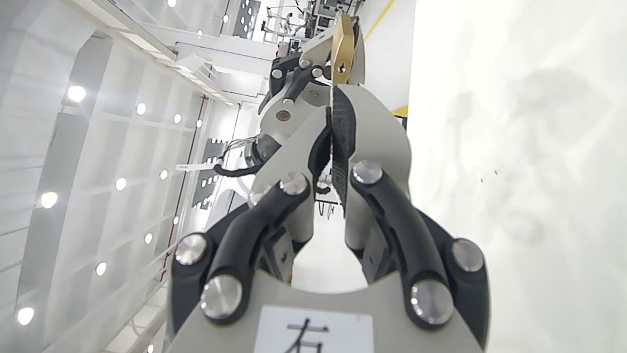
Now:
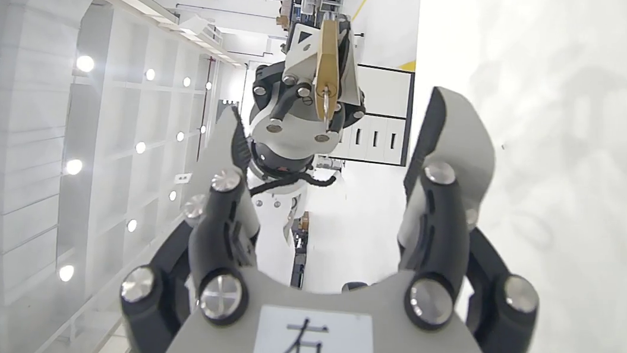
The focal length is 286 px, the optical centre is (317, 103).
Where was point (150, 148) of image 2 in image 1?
[130, 185]
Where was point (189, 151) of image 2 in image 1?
[172, 191]
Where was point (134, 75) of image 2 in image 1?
[124, 109]
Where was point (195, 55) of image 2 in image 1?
[189, 92]
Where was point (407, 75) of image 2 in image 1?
[399, 119]
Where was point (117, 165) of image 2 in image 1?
[94, 200]
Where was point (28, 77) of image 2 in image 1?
[16, 101]
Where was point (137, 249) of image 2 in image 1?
[104, 295]
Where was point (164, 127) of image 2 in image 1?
[148, 163]
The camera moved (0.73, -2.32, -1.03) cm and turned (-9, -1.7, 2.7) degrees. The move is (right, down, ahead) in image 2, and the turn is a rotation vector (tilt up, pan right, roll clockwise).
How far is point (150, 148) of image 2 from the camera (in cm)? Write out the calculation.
In image 1: (130, 185)
Lens distortion: too large to triangulate
Estimated depth ≈ 552.9 cm
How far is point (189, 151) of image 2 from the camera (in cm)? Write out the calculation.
In image 1: (172, 191)
Lens distortion: small
Without the rotation = (172, 191) rotated by (9, 1.7, -2.7) degrees = (191, 149)
Parallax in x = 191 - 189 = 2 px, too small to triangulate
Estimated depth ≈ 672.5 cm
